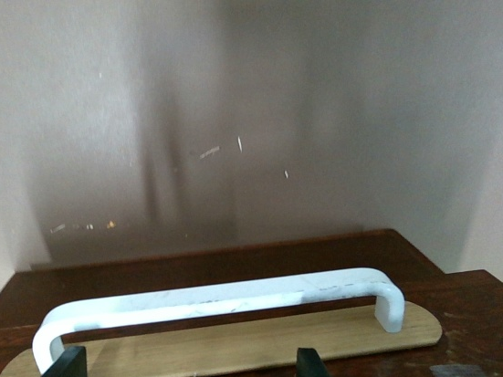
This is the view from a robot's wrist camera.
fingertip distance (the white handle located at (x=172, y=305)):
0.027 m.
